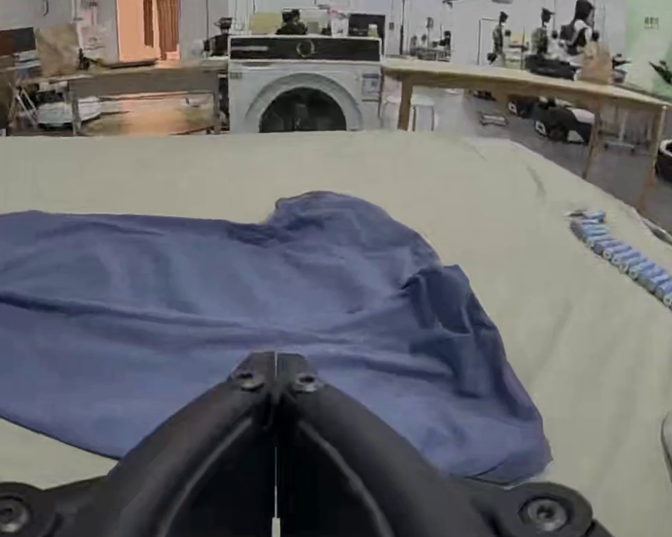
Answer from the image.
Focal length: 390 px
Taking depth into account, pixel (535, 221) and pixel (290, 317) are 0.453m apart.
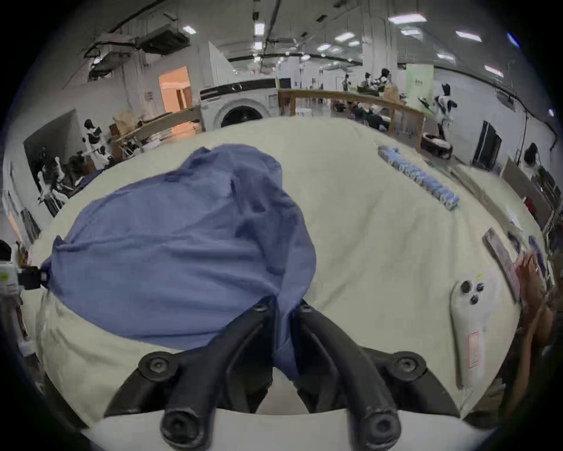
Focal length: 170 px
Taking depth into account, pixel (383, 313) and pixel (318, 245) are 0.099m apart.
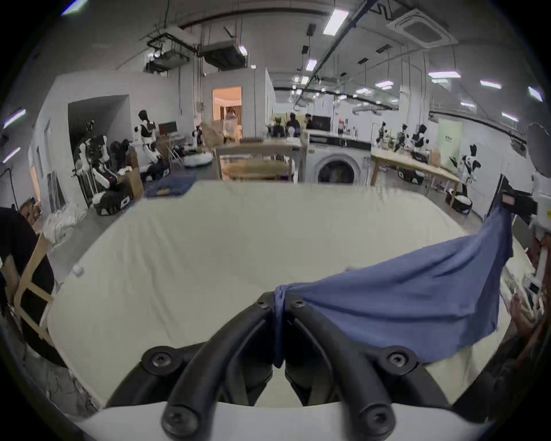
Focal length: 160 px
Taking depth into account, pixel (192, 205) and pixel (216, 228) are 0.239m apart.
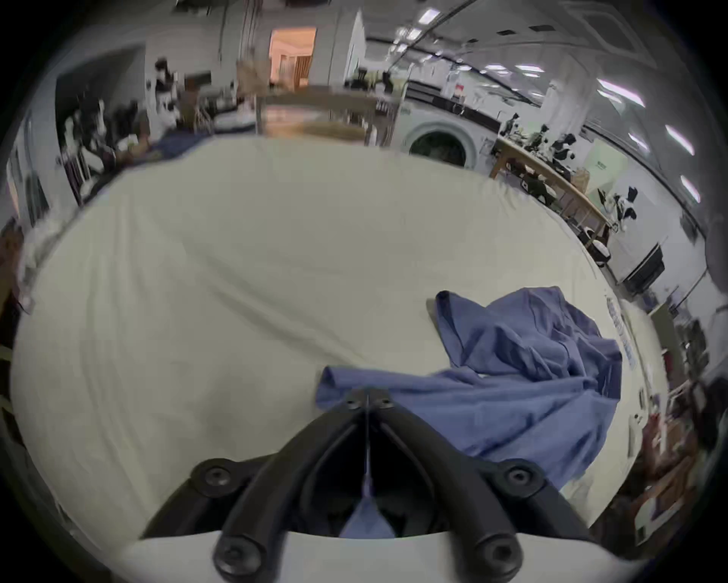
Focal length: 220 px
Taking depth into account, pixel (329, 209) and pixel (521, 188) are 4.513m apart.
